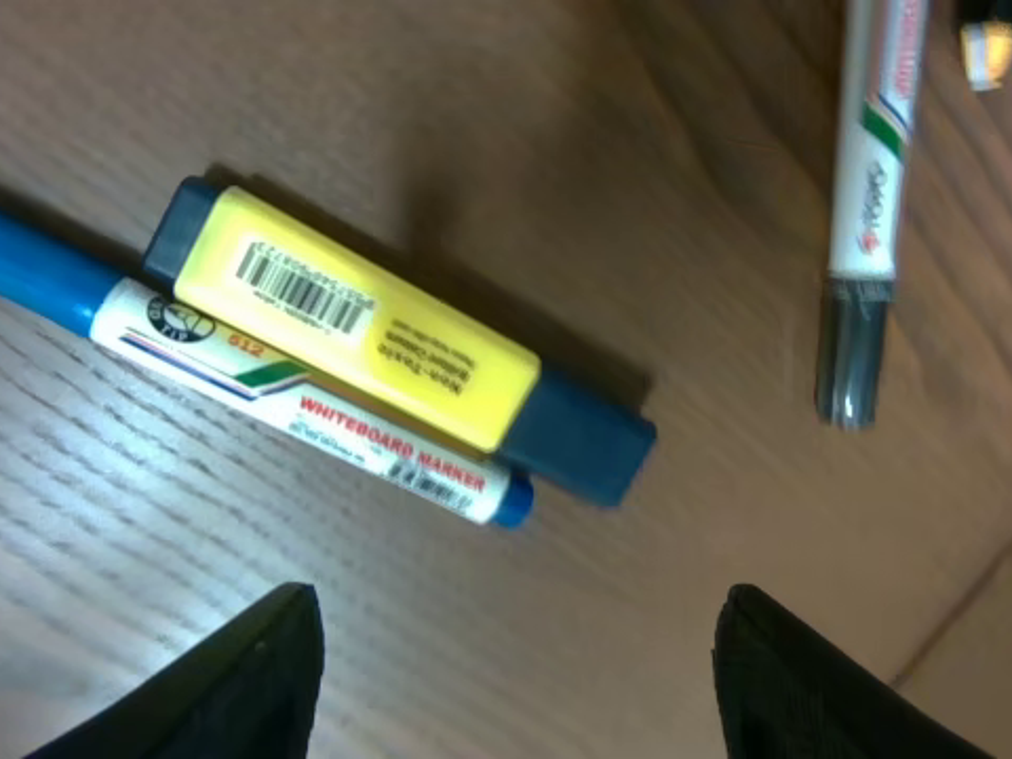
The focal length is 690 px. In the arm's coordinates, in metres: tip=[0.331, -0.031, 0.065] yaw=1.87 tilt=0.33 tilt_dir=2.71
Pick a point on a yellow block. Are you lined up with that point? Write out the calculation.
Yellow block: at (361, 334)
Where the gripper would land: (447, 471)
Error right in the image ≈ -0.017 m
Error up in the image ≈ 0.032 m
Image right, in the arm's axes = (cos(yaw), sin(yaw)) = (cos(1.87), sin(1.87)) = (-0.295, 0.956)
Image up, in the arm's axes = (-sin(yaw), cos(yaw)) = (-0.956, -0.295)
Move = error right × image right + error up × image up = -0.017 × (-0.295, 0.956) + 0.032 × (-0.956, -0.295) = (-0.026, -0.026) m
Target = tip + move = (0.331, -0.031) + (-0.026, -0.026) = (0.305, -0.057) m
Length of the move = √((-0.026)² + (-0.026)²) = 0.037 m
Lined up (within 0.02 m)? 0.037 ≥ 0.02, so no
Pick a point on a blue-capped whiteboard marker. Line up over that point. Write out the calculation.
Blue-capped whiteboard marker: at (361, 433)
Where the gripper would land: (447, 471)
Error right in the image ≈ -0.019 m
Error up in the image ≈ 0.010 m
Image right, in the arm's axes = (cos(yaw), sin(yaw)) = (cos(1.87), sin(1.87)) = (-0.295, 0.956)
Image up, in the arm's axes = (-sin(yaw), cos(yaw)) = (-0.956, -0.295)
Move = error right × image right + error up × image up = -0.019 × (-0.295, 0.956) + 0.010 × (-0.956, -0.295) = (-0.004, -0.021) m
Target = tip + move = (0.331, -0.031) + (-0.004, -0.021) = (0.327, -0.052) m
Length of the move = √((-0.004)² + (-0.021)²) = 0.021 m
Lined up to begin with (within 0.02 m)? 0.021 ≥ 0.02, so no
